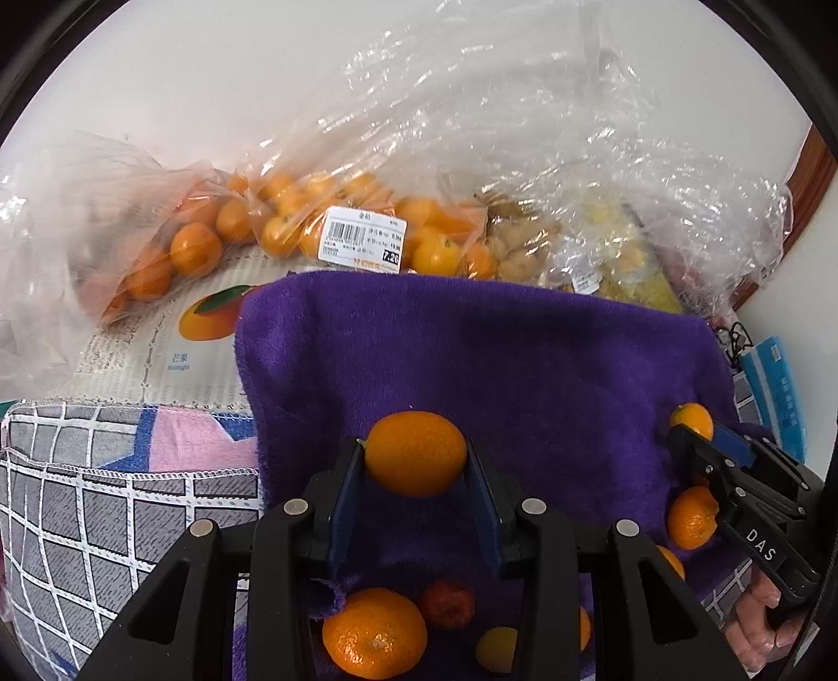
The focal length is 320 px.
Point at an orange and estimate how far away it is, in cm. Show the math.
Location: (414, 454)
Edge pixels: (365, 454), (466, 454)
Size in pixels = 466 − 365 = 101 px
True size ≈ 3.5 cm
Distance = focal length × true size ÷ size in pixels = 320 × 3.5 ÷ 101 = 11.1 cm
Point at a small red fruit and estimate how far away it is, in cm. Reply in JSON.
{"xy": [446, 604], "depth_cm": 10.2}
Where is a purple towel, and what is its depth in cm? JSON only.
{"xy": [569, 386], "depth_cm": 18.3}
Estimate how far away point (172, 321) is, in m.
0.167
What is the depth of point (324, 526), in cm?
7.0
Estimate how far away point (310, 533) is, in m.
0.071
